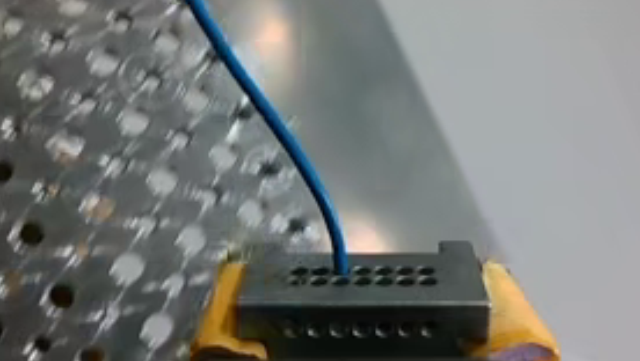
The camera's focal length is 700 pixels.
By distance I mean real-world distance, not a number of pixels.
From pixel (427, 163) to pixel (583, 17) it is 104 mm.
From the viewpoint of this photo, pixel (427, 163) is 234 mm away.
From where the picture was taken, pixel (406, 63) is about 238 mm away.
The estimated depth of pixel (223, 128) from the camera is 218 mm.
Of pixel (342, 1) and pixel (52, 211), nearest the camera position is pixel (52, 211).
Out of pixel (583, 17) and pixel (22, 214), closest to the camera is pixel (22, 214).
The vector from pixel (342, 1) to pixel (22, 214) has a length of 120 mm.
